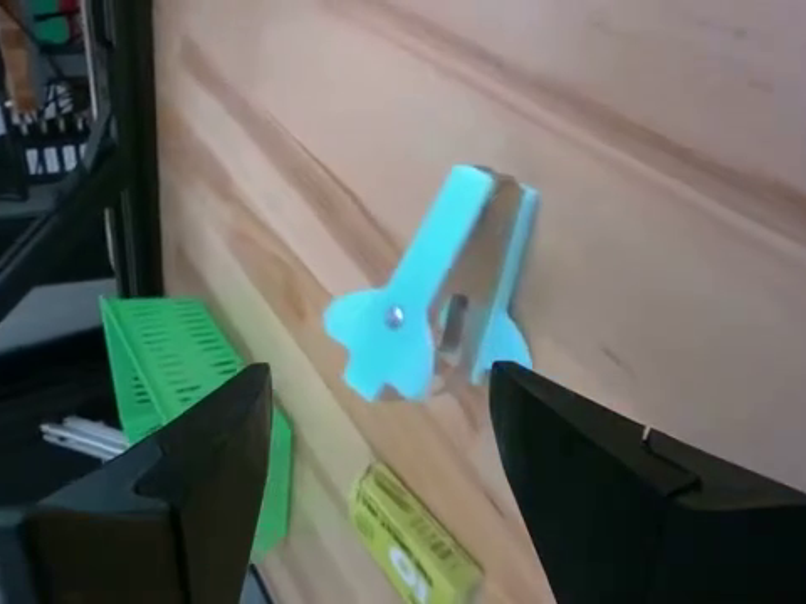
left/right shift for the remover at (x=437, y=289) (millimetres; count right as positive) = 9
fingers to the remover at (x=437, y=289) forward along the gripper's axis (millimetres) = 12
